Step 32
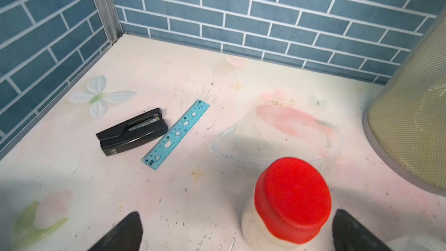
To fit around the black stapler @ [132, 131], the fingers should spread 4 cm.
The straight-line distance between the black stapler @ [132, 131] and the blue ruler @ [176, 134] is 7 cm.
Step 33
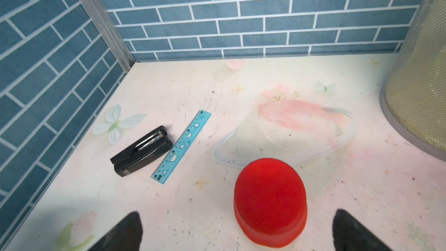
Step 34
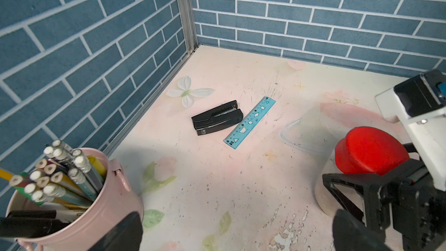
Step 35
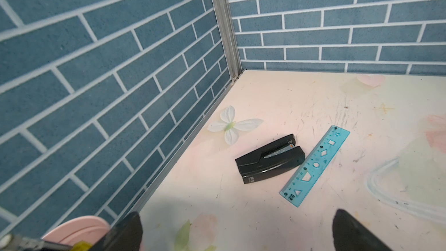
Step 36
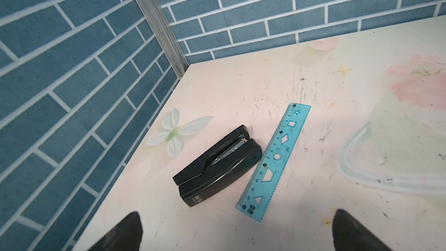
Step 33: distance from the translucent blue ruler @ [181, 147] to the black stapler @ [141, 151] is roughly 7 cm
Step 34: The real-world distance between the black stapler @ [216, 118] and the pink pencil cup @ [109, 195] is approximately 21 cm.
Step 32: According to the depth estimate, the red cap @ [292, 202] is 18 cm from the camera.
